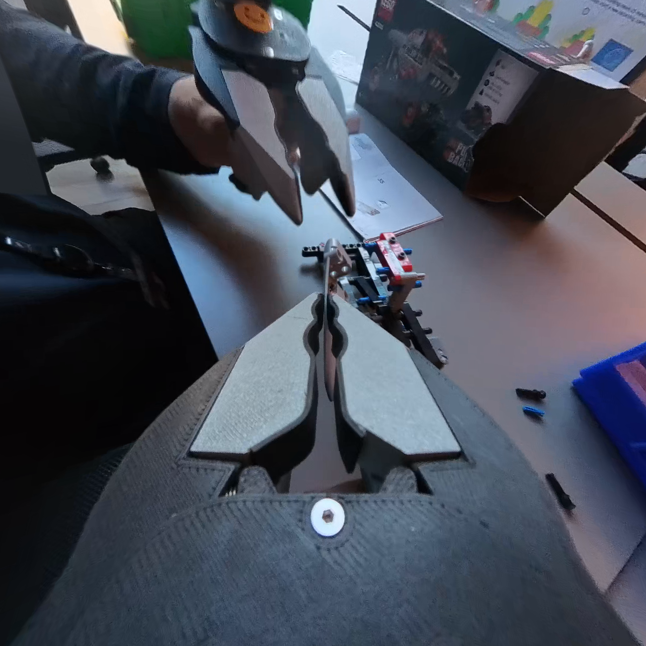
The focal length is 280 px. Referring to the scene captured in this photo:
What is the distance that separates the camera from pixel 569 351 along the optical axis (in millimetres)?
288

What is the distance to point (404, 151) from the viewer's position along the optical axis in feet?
1.409

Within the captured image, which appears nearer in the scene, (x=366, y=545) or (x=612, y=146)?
(x=366, y=545)

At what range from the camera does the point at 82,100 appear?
265 mm

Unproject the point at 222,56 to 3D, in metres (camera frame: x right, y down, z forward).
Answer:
(-0.062, -0.164, 0.175)

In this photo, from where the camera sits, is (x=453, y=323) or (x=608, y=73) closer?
(x=453, y=323)

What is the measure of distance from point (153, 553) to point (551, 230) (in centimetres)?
51.3

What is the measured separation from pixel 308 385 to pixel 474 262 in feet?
1.060

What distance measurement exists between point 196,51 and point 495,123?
0.332 metres

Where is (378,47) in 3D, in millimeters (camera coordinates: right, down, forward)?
(81, -400, 409)

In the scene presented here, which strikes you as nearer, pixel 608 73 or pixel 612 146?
pixel 612 146

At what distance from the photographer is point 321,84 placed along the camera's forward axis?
199 mm

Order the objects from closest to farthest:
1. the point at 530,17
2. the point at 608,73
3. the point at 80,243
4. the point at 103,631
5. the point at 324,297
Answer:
the point at 103,631, the point at 324,297, the point at 80,243, the point at 608,73, the point at 530,17

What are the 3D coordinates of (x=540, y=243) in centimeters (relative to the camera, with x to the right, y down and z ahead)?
(28.8, -10.5, 37.0)

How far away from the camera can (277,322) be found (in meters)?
0.110

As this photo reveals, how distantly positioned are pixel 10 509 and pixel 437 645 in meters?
0.335

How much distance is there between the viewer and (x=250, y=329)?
9.68 inches

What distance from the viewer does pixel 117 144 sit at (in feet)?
0.931

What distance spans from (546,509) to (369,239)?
0.967ft

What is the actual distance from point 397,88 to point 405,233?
0.811 ft

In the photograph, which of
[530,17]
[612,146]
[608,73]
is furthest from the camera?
[530,17]

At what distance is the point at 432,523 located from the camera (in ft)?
0.160

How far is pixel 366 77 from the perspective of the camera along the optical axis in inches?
17.55
